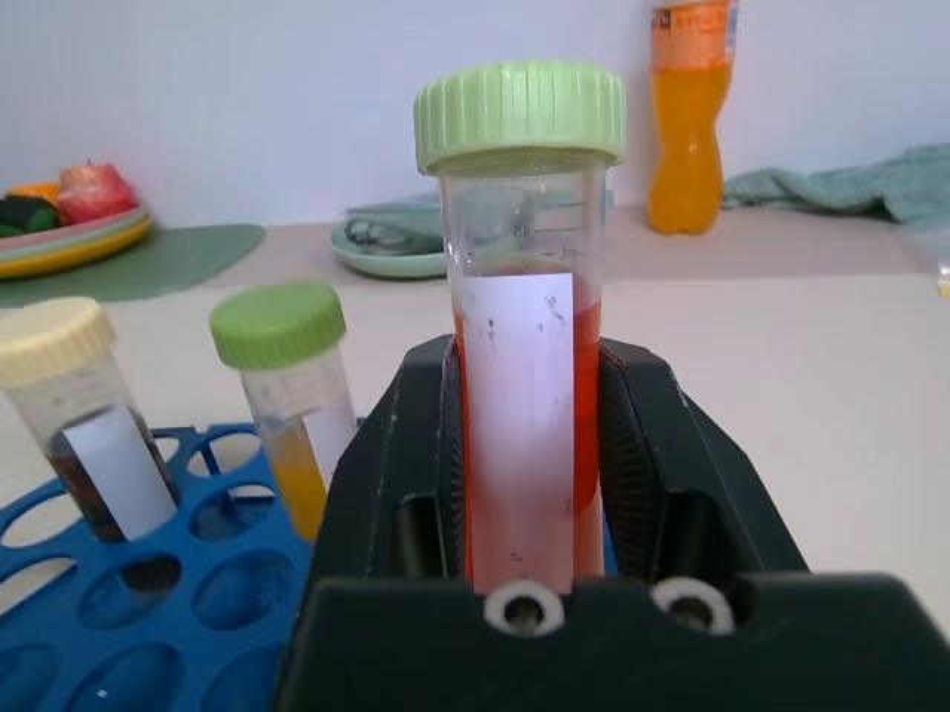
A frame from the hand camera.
How wide is the green cap at x=269, y=327 from the gripper's point of view? Use mm. A rough figure will do. Format: JSON -> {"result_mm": 34}
Estimate the distance from the camera to the green cap at x=269, y=327. Use mm. A rough figure will do. Format: JSON -> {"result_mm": 149}
